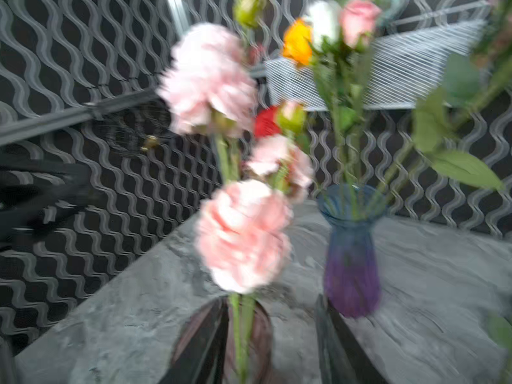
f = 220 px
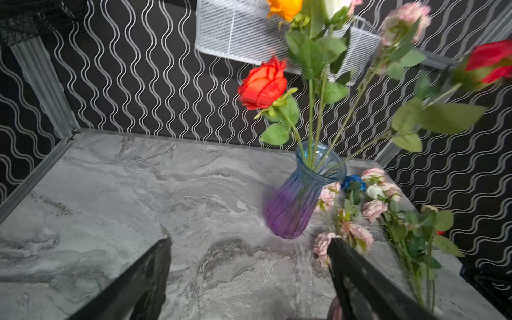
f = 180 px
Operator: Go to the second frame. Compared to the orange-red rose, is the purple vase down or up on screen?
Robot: down
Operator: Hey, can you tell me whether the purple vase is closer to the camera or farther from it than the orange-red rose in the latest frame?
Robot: farther
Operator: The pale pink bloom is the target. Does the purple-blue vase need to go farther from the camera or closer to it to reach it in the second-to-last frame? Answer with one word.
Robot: closer
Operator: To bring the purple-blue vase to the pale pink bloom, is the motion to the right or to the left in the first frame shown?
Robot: left
